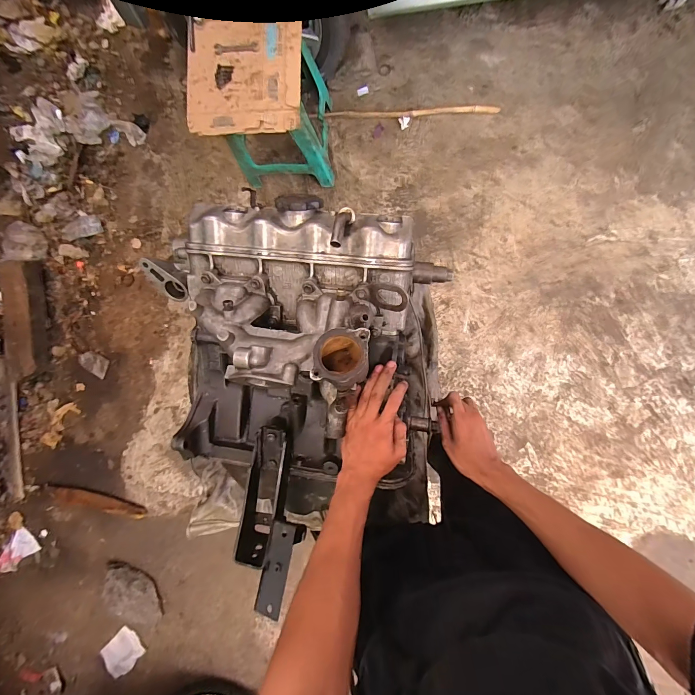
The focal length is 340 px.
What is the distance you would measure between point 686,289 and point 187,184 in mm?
1789

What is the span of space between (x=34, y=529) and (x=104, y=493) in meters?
0.375

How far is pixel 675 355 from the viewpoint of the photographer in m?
1.119

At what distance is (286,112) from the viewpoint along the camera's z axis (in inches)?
31.96

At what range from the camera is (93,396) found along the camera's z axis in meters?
1.329

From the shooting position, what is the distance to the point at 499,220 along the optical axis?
1.174 meters

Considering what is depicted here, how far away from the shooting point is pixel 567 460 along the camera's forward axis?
3.758 ft

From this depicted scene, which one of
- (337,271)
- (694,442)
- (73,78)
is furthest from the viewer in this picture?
(73,78)

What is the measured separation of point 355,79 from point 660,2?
1007mm

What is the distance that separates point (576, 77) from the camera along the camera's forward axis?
44.56 inches

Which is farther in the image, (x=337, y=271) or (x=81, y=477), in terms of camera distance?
(x=81, y=477)

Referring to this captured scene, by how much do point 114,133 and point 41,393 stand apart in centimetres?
106.0

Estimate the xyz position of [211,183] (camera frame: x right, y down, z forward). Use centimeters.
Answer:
(-54.6, -65.7, 134.3)

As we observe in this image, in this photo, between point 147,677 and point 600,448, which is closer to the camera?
point 600,448

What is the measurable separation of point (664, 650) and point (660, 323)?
116.1cm

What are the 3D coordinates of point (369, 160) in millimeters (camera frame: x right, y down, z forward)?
(83, -688, 1234)

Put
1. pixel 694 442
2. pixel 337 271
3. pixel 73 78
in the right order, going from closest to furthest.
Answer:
pixel 337 271 < pixel 694 442 < pixel 73 78

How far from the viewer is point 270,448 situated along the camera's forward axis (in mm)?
513

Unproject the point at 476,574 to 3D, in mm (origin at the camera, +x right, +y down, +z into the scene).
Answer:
(148, 261, 385)

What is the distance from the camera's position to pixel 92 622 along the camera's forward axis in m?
1.395

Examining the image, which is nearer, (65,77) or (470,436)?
(470,436)

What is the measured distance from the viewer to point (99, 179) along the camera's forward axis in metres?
1.314

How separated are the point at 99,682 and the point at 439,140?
2505 mm
